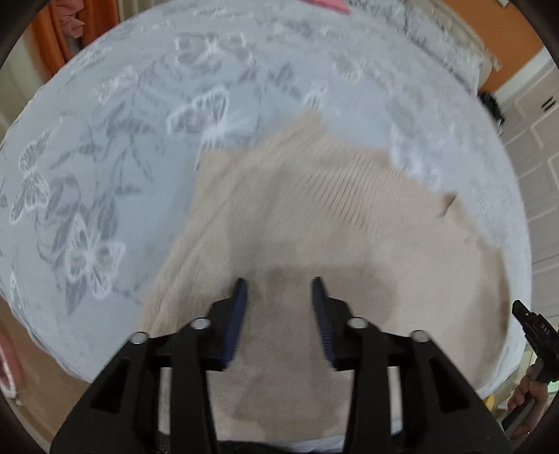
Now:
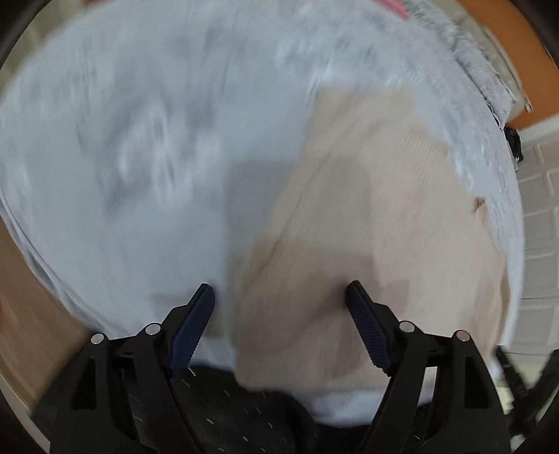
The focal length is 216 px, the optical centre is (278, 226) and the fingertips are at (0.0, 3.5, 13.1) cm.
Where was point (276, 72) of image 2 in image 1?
[169, 146]
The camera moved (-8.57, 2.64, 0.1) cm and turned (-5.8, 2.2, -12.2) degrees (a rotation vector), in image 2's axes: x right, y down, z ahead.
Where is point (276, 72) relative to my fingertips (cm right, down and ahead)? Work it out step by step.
Same point in image 1: (169, 146)
Lens distortion: too large to triangulate
Estimated depth ~ 15.1 cm
Right of the camera ~ -0.2 cm
Down from the camera ~ -13.4 cm
From the fingertips = (right, down, depth) - fingertips = (-0.2, -13.4, 15.1) - (0.0, 3.5, 13.1) = (-0.2, -16.9, 2.0) cm
Would the fingertips close on that exact spot? no
